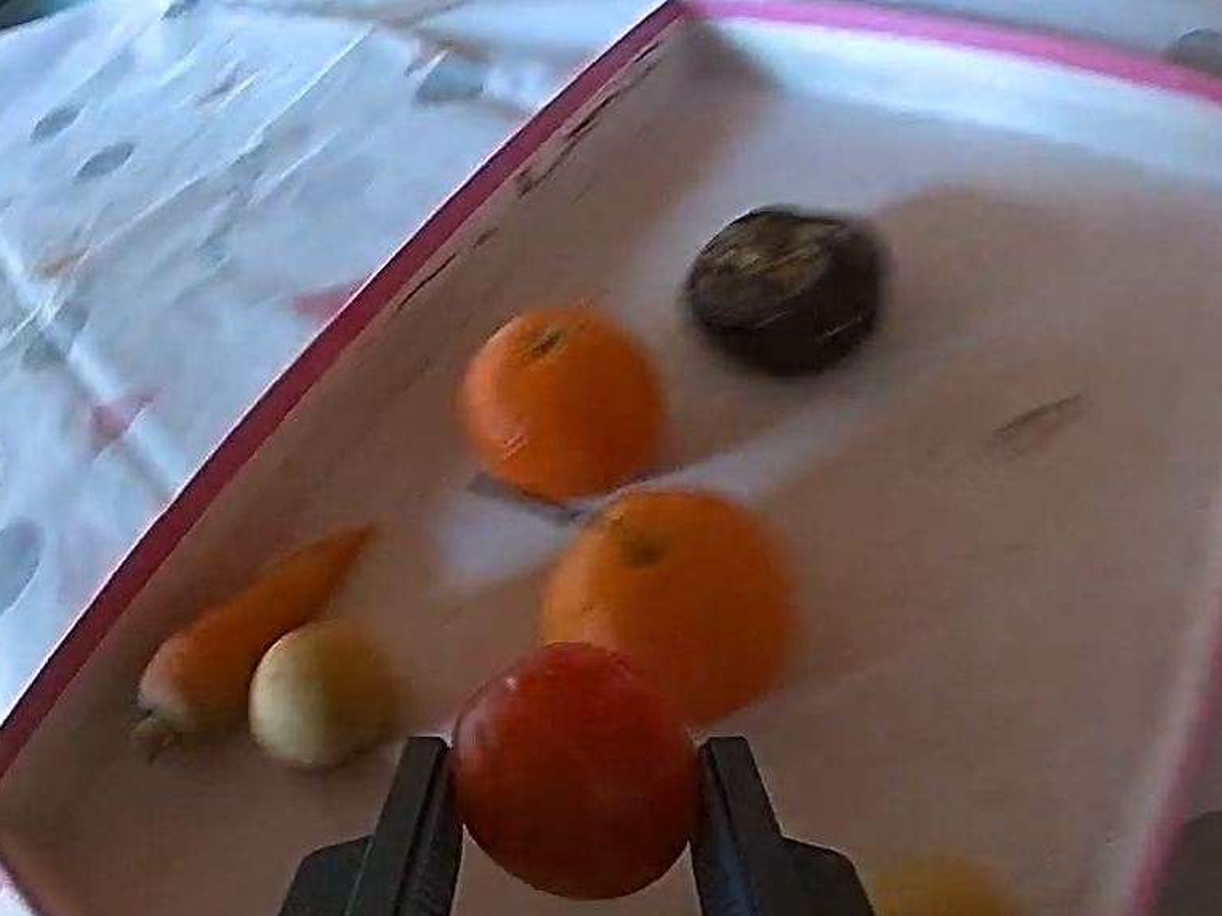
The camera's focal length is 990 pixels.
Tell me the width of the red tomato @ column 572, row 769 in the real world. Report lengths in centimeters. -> Roughly 2.9 cm.
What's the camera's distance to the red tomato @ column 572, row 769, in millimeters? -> Roughly 102 mm.
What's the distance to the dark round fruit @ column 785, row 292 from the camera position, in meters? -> Roughly 0.200 m.
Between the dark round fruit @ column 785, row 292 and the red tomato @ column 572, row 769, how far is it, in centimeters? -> Roughly 13.0 cm.
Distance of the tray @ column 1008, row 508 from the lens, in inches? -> Roughly 7.2 in.
